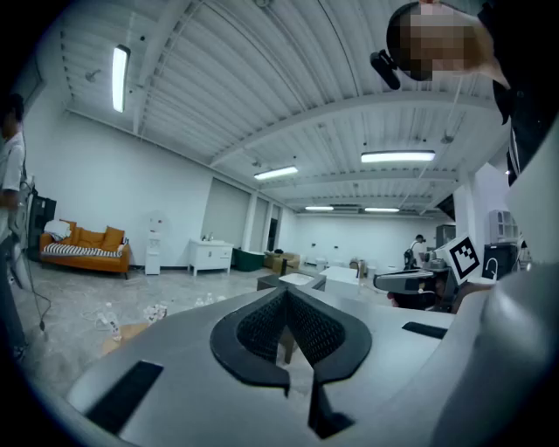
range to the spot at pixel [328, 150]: 224 cm
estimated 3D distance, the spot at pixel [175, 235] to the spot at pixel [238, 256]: 176 cm
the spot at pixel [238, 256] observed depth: 364 cm
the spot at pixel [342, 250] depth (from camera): 521 cm
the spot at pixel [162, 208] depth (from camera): 226 cm
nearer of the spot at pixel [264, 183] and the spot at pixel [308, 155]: the spot at pixel [308, 155]
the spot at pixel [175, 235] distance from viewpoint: 253 cm
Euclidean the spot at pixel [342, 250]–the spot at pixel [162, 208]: 611 cm
